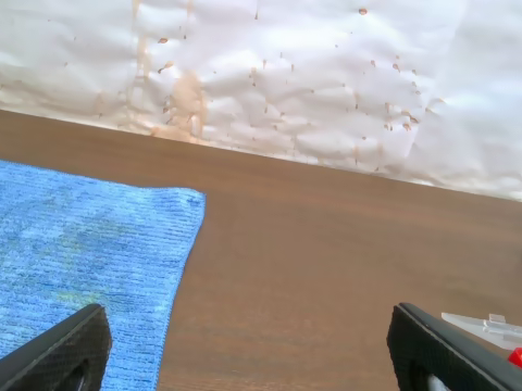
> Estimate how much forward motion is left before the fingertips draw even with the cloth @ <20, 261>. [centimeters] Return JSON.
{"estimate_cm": 17.9}
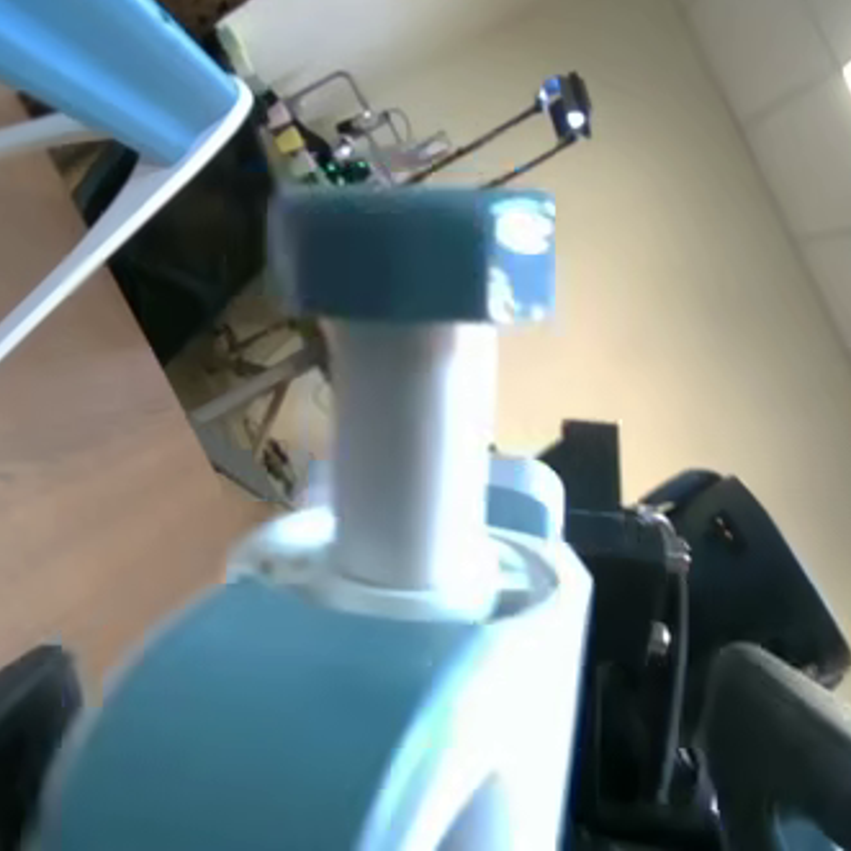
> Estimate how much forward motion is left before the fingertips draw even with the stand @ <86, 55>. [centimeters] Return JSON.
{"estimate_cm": 35.6}
